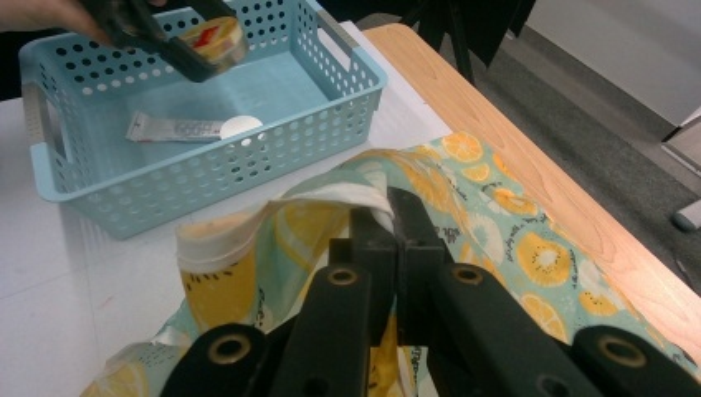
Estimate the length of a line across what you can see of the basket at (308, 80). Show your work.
Actual size ≈ 29.3 cm
Edge pixels: (32, 148), (386, 78)
Apparent size = √((386 − 32)² + (148 − 78)²) = 361 px
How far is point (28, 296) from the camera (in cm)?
29.0
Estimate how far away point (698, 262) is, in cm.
106.9
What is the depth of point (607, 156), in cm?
128.6
